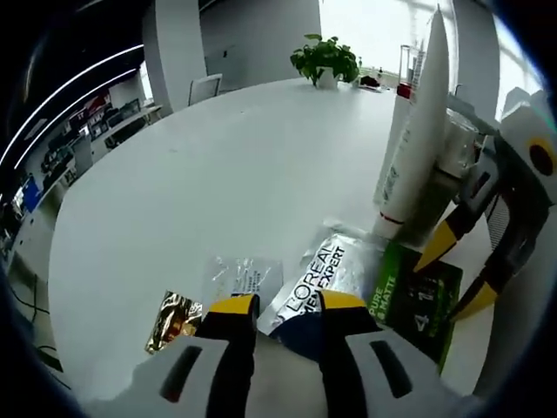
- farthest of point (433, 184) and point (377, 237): point (377, 237)
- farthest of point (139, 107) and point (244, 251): point (139, 107)
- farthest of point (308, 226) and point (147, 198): point (147, 198)
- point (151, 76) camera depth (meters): 1.622
